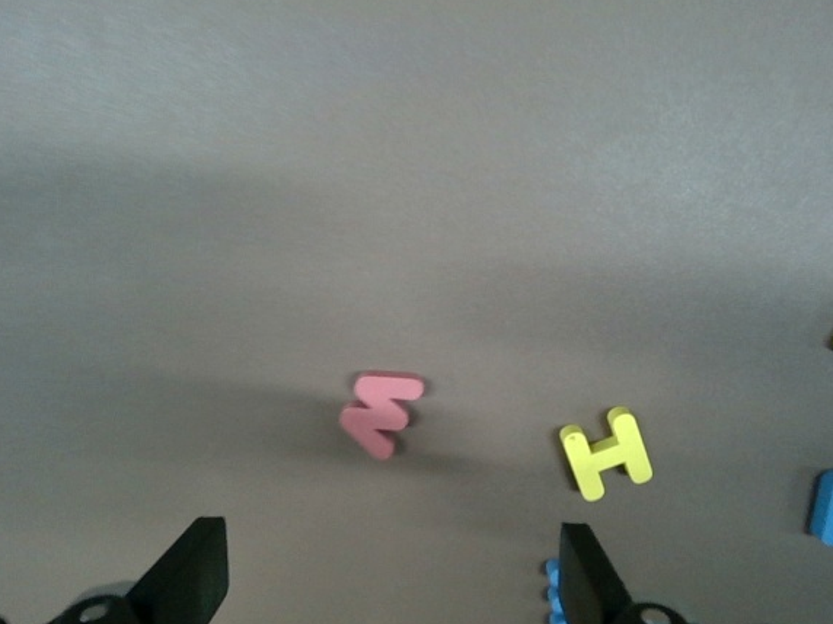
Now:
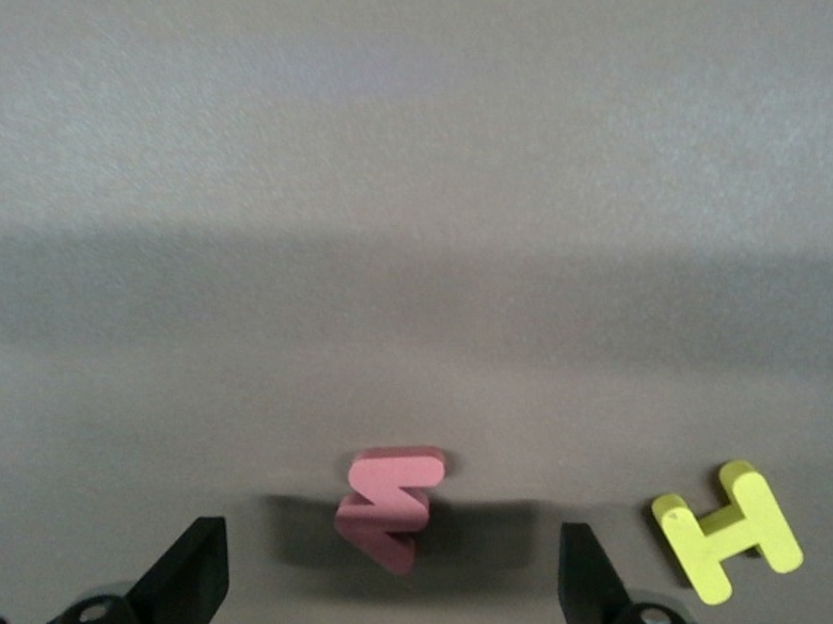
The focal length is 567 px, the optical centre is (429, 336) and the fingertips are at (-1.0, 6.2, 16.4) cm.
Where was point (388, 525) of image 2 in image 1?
[377, 424]
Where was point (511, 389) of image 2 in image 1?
[476, 340]
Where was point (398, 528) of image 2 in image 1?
[384, 427]
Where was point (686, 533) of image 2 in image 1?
[579, 450]
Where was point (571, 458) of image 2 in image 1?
[510, 393]
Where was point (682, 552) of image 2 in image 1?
[575, 463]
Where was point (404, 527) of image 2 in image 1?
[389, 426]
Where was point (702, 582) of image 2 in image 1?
[586, 485]
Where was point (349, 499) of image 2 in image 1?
[351, 403]
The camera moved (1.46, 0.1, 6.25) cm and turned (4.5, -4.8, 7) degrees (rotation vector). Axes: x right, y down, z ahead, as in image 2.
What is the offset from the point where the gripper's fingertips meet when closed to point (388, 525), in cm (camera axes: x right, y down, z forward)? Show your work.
Same point in image 1: (377, 424)
Lens distortion: small
Without the rotation = (377, 424) rotated by (-4.5, 4.8, -7) degrees = (438, 473)
Disparity in y = 473 - 525 = -52 px
Pixels from centre = 473 - 336 = 137 px
Depth = (focal length * move down - pixels from centre * move ahead) / disparity = (567 * 0.1 - 137 * 6.25) / (-52) = (56.7 - 856.25) / (-52) = -799.55 / (-52) = 15.4 cm
Right of the camera = (x - centre x) * depth / focal length = (388 - 429) * 15.4 / 567 = -1.1 cm
Down from the camera = (y - centre y) * depth / focal length = (525 - 336) * 15.4 / 567 = 5.1 cm
From the fingertips = (right, down, depth) - fingertips = (-1.1, 5.1, 15.4) - (-1.0, 6.2, 16.4) = (-0.1, -1.1, -1.0) cm
Between the fingers? maybe
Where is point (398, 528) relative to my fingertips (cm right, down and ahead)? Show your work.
Same point in image 1: (384, 427)
Lens distortion: small
Without the rotation = (384, 427) rotated by (-4.5, 4.8, -7) degrees = (445, 475)
Disparity in y = 475 - 528 = -53 px
Pixels from centre = 475 - 336 = 139 px
Depth = (focal length * move down - pixels from centre * move ahead) / disparity = (567 * 0.1 - 139 * 6.25) / (-53) = (56.7 - 868.75) / (-53) = -812.05 / (-53) = 15.3 cm
Right of the camera = (x - centre x) * depth / focal length = (398 - 429) * 15.3 / 567 = -0.8 cm
Down from the camera = (y - centre y) * depth / focal length = (528 - 336) * 15.3 / 567 = 5.2 cm
From the fingertips = (right, down, depth) - fingertips = (-0.8, 5.2, 15.3) - (-1.0, 6.2, 16.4) = (0.2, -1.0, -1.1) cm
Between the fingers? maybe
